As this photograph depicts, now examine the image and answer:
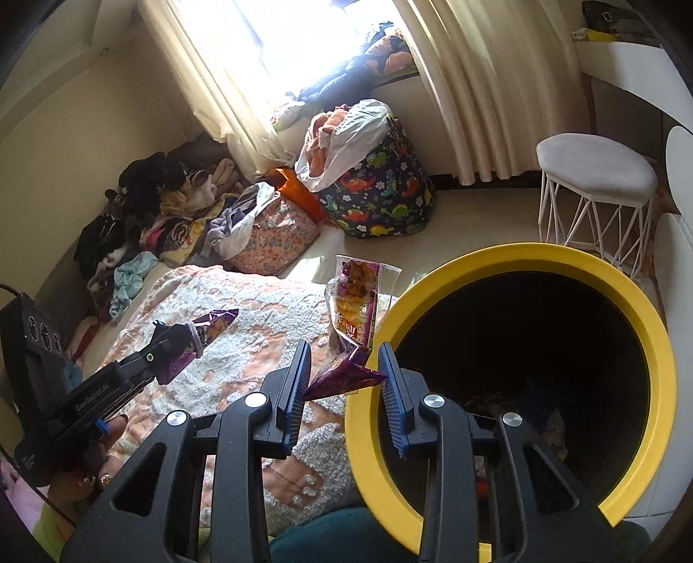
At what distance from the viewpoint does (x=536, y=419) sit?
245mm

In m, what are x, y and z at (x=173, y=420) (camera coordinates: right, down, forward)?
(-0.052, 0.042, 0.060)

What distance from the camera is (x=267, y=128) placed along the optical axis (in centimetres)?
140.8

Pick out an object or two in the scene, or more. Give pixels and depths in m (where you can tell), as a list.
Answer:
- clear snack bag (357, 295)
- floral bag (272, 242): 1.359 m
- yellow trash bin (519, 253): 0.210 m

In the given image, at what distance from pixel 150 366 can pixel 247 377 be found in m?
0.162

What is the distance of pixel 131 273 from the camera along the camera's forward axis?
3.687ft

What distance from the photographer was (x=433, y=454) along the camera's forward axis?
64mm

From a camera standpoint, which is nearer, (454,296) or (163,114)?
(454,296)

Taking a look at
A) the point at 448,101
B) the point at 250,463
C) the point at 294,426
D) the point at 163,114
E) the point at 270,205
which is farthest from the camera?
the point at 163,114

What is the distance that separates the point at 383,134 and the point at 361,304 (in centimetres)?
96.5

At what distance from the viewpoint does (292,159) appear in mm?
1616

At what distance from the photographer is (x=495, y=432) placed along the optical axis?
0.065m

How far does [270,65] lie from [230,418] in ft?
7.191

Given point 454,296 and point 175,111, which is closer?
point 454,296

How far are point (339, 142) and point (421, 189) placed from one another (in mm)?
422

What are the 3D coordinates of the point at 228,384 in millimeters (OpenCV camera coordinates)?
(-139, 120, 280)

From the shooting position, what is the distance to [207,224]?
5.025ft

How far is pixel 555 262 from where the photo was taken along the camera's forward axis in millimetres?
186
